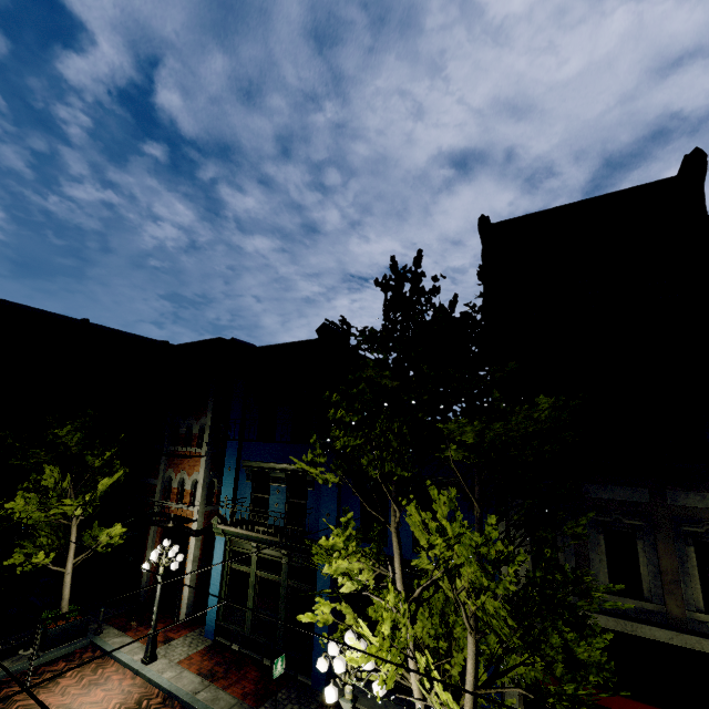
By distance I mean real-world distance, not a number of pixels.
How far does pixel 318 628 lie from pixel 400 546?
639 centimetres

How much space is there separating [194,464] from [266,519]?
503cm

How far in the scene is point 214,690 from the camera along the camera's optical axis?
10500 mm

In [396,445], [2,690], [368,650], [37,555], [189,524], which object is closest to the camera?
[368,650]

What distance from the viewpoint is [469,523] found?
32.4 ft

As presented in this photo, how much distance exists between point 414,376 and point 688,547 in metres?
7.50

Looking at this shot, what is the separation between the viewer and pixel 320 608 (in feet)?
26.1

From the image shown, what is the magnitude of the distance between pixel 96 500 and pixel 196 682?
660 cm

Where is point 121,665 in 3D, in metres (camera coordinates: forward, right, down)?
(11.71, -7.70, 10.27)

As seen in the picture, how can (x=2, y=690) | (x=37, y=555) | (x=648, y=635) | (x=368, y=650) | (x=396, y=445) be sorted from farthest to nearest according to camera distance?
1. (x=37, y=555)
2. (x=2, y=690)
3. (x=648, y=635)
4. (x=396, y=445)
5. (x=368, y=650)

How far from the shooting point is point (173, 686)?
1060 cm

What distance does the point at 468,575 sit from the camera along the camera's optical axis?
582 centimetres

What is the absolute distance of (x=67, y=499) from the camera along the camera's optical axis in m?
12.8

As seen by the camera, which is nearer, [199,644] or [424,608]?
[424,608]

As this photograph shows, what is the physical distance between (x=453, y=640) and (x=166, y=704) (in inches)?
350

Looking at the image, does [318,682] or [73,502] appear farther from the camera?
[73,502]

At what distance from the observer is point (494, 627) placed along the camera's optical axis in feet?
18.4

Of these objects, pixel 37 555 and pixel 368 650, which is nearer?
pixel 368 650

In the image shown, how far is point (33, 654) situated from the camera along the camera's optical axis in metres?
3.40

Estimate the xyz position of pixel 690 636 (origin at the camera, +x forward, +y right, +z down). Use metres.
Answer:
(7.22, 6.85, 5.74)

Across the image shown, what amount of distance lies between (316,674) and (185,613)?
682cm

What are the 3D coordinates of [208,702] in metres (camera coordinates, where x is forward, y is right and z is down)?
(10.01, -4.11, 9.84)

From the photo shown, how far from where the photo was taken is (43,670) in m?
11.3
